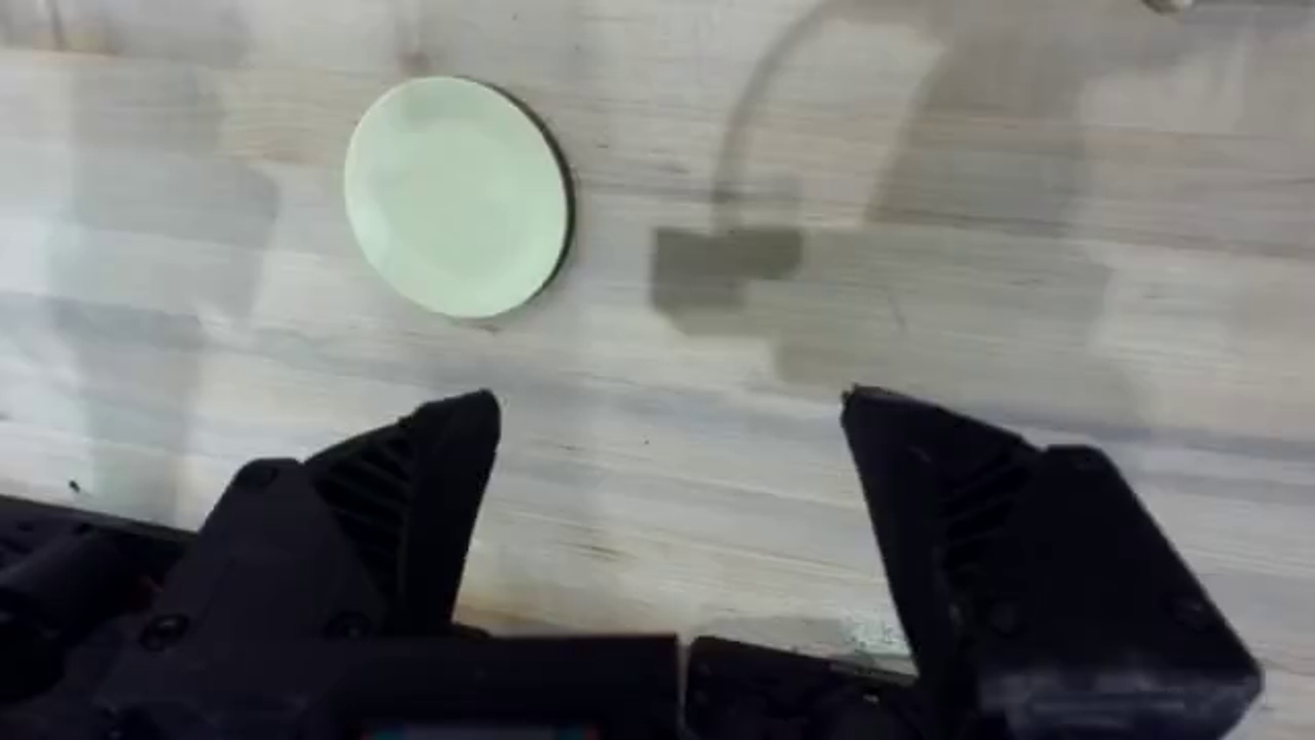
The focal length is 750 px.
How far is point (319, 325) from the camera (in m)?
0.41
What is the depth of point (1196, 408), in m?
0.33
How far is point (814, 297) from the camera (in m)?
0.35
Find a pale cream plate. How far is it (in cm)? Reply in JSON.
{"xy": [455, 181], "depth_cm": 36.0}
